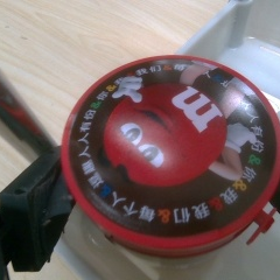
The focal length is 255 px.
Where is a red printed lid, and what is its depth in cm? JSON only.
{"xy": [173, 152], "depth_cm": 7.6}
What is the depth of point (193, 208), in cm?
6.8
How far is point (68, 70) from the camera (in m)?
0.244
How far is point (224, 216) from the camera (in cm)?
6.6
